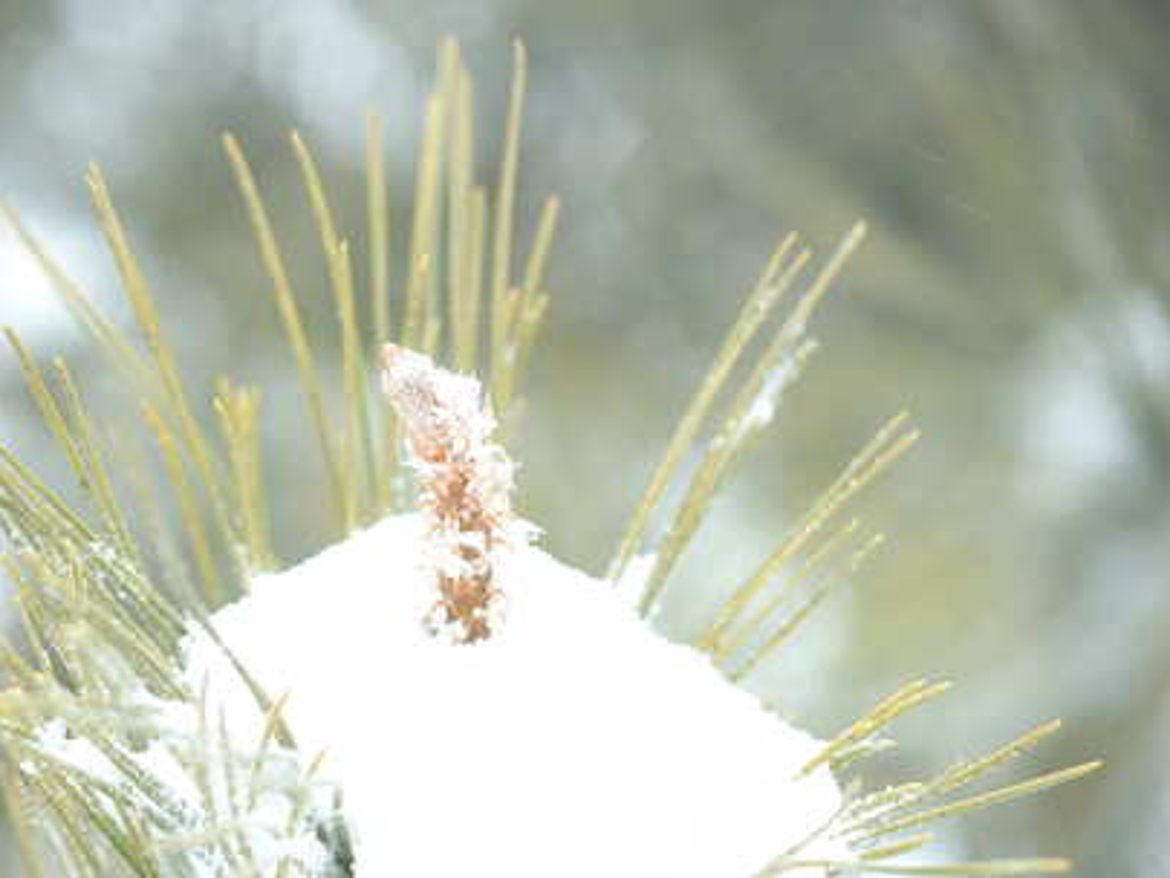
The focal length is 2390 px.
Q: Tell me the distance from the viewpoint to the yellow pine needle located at (290, 322). In millimetres, please. Roughly is fine. Tell me briefly.
A: 336 mm from the camera.
Q: how far away is pixel (293, 671) from the camera in this shot
In millimetres, please. Roughly is fine. Tell me briefly.
A: 324 mm, roughly.
Q: the depth at pixel (631, 685)? In millimetres, please. Roughly is fine. Tell me briefly.
A: About 323 mm from the camera.
Q: What is the direct line distance between pixel (466, 501) and the yellow pine needle located at (290, 322)? In millimetres, please. Roughly is fine. Answer in a sentence.
A: My estimate is 39 mm.
Q: How far is it from pixel (293, 671) over to pixel (339, 645)? In millimetres, please. Roughly is fine. Tell me briefly.
A: 8 mm or so.
Q: Camera-to-pixel (339, 645) range? In millimetres, please. Roughly is fine. Tell me briefly.
A: Maybe 327 mm.
